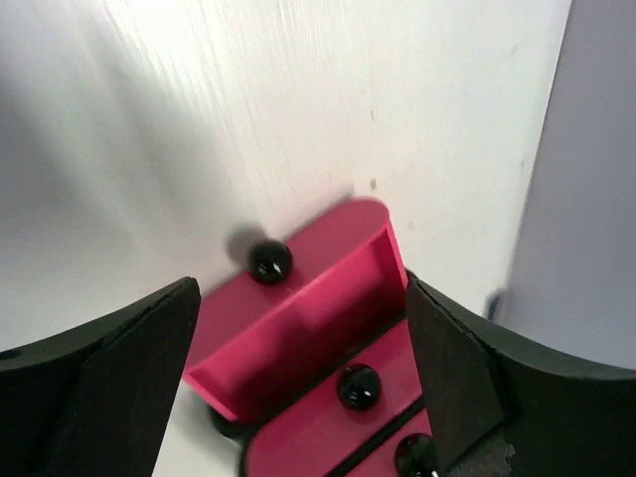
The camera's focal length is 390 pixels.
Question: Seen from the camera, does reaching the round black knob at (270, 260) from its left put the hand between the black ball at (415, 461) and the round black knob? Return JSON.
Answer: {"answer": "no"}

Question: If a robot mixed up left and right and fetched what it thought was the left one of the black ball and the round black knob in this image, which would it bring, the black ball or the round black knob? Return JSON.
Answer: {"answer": "the black ball"}

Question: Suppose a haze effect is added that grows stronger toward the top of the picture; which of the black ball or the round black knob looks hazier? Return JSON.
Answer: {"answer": "the round black knob"}

